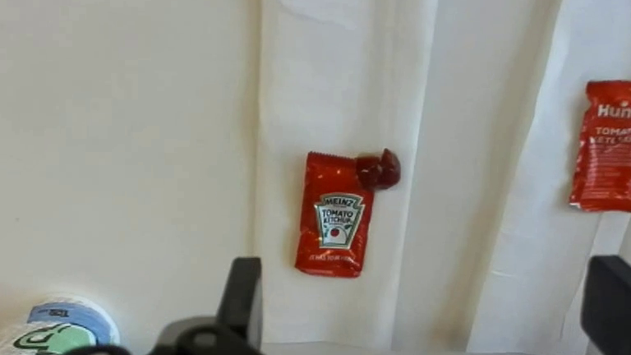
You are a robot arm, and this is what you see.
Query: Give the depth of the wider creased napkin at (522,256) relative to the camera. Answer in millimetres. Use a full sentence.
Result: In this image, the depth of the wider creased napkin at (522,256) is roughly 331 mm.
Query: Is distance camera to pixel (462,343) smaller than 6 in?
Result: No
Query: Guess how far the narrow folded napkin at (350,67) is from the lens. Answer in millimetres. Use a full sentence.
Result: The z-distance from the camera to the narrow folded napkin at (350,67) is 297 mm.
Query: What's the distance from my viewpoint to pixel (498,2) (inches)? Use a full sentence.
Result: Pixel (498,2) lies at roughly 11.4 in from the camera.
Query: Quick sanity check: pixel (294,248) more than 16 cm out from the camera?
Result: Yes
